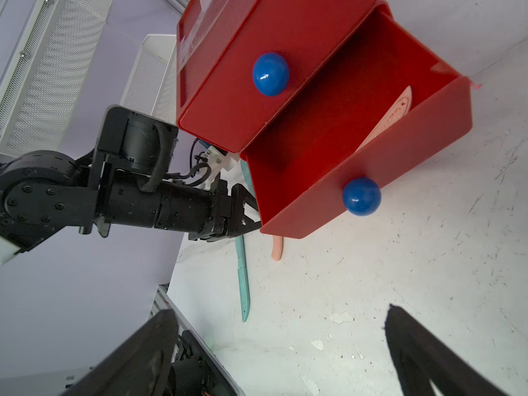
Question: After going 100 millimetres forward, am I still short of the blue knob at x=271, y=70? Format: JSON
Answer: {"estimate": true}

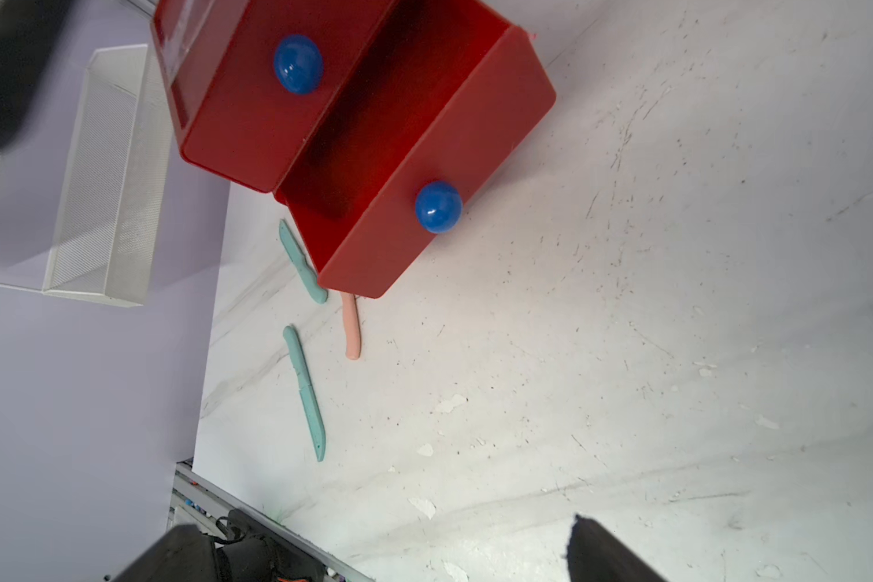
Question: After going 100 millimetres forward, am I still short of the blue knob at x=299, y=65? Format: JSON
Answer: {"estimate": true}

